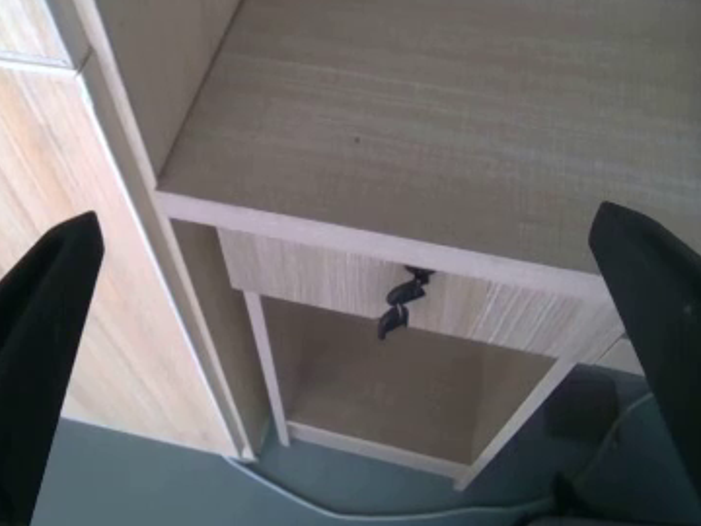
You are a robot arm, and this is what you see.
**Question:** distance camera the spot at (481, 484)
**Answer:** 1.022 m

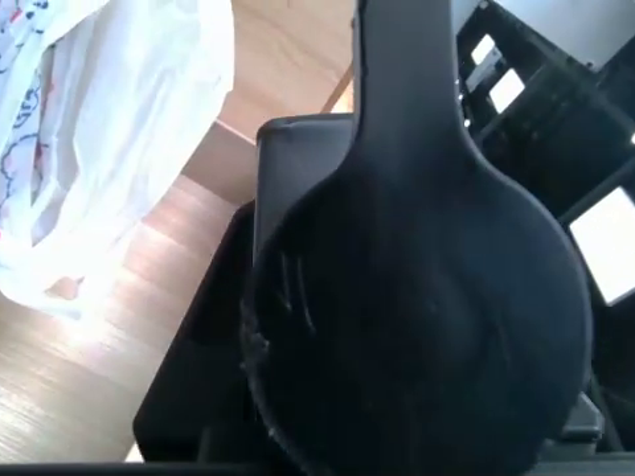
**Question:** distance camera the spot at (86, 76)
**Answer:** 0.421 m

